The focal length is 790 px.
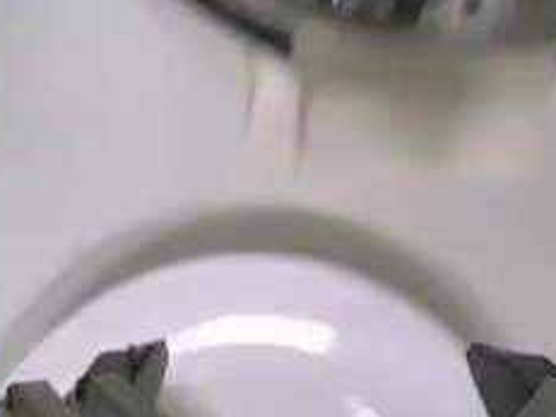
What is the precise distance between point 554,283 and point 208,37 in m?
0.241

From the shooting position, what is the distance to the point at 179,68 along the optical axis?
1.429 feet

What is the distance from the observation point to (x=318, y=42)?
23.8 centimetres

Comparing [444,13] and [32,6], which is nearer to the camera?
[444,13]

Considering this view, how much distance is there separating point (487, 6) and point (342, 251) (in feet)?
0.596

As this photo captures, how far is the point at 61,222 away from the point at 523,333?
26.6 cm

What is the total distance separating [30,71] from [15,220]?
8.2cm

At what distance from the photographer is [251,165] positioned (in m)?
0.439

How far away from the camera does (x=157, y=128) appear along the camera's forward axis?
0.435 m

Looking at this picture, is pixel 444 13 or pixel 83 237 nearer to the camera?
pixel 444 13

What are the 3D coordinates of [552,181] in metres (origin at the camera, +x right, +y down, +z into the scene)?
(0.158, -0.016, 0.451)

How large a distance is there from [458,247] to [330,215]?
75 millimetres

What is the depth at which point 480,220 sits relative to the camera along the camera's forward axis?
448mm

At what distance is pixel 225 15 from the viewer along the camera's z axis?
251mm

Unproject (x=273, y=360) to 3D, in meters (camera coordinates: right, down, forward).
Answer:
(-0.002, 0.081, 0.430)

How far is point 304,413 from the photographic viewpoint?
0.435 metres

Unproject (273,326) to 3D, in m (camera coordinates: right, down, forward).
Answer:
(-0.002, 0.062, 0.426)

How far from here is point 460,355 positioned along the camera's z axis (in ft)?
1.407

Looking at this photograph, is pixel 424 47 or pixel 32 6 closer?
pixel 424 47

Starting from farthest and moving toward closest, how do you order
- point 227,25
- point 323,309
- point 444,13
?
1. point 323,309
2. point 444,13
3. point 227,25

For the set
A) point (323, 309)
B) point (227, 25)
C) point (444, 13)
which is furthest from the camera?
point (323, 309)

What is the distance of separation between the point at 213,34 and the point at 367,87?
0.685 feet

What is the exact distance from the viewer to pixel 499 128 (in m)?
0.254
